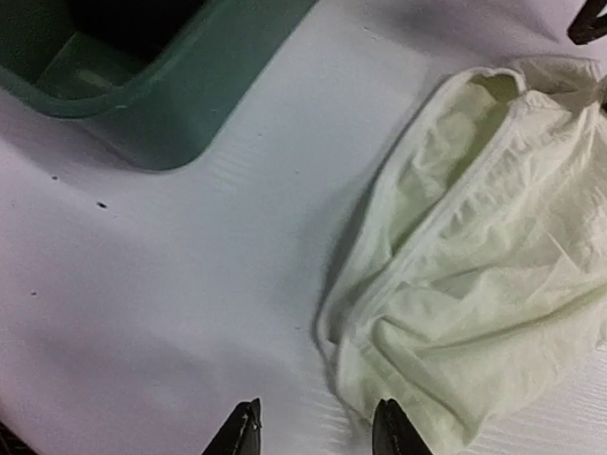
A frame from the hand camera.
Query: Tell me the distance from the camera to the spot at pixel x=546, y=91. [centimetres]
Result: 18.0
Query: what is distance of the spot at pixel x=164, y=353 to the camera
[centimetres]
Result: 15.4
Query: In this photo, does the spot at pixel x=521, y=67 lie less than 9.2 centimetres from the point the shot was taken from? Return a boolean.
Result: False
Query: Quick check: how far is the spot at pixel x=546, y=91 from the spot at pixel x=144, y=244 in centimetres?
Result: 22.0
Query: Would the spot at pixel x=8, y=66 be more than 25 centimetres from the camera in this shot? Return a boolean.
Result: False
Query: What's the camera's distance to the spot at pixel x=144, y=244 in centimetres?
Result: 16.1
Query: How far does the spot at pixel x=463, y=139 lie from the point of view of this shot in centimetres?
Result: 17.4
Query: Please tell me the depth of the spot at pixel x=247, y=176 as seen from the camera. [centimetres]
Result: 16.7
